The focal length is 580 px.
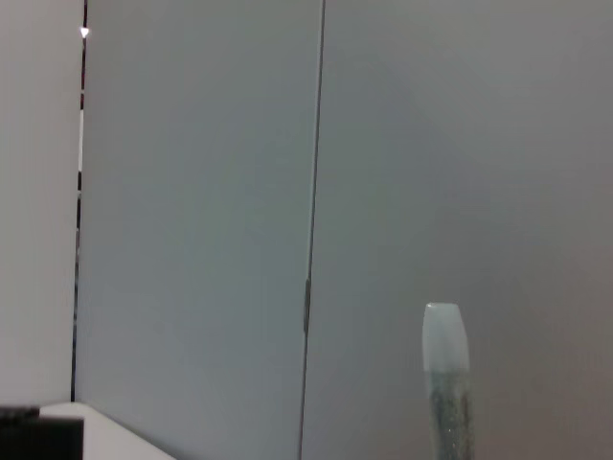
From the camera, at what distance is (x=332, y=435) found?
497 mm

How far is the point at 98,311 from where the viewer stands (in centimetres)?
75.6

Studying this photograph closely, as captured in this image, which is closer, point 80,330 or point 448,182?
point 448,182

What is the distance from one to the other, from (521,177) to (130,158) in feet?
1.578

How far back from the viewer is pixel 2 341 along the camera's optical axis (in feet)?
2.388

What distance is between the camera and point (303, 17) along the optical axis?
0.527 meters

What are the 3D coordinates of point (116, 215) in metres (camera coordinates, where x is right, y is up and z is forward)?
(-0.245, 0.020, 0.727)

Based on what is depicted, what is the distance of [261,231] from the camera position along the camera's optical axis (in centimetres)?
56.0

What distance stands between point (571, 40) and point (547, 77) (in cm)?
2.6

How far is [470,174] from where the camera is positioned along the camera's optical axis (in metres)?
0.415

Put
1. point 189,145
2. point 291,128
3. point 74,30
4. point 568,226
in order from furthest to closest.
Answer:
point 74,30 → point 189,145 → point 291,128 → point 568,226

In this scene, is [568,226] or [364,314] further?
[364,314]

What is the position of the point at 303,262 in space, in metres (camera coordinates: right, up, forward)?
(-0.009, -0.028, 0.522)

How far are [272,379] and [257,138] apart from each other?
23.1 centimetres

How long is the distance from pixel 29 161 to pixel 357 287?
0.479 metres

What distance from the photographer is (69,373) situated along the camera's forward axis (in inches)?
31.31

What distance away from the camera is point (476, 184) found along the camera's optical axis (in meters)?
0.412

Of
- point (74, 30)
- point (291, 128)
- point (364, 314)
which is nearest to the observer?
point (364, 314)

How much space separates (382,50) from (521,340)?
247mm

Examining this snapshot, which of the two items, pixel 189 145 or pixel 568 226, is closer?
pixel 568 226

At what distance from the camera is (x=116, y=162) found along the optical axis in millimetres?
724

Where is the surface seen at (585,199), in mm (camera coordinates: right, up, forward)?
(169, 20, 364)

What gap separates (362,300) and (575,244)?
173 millimetres
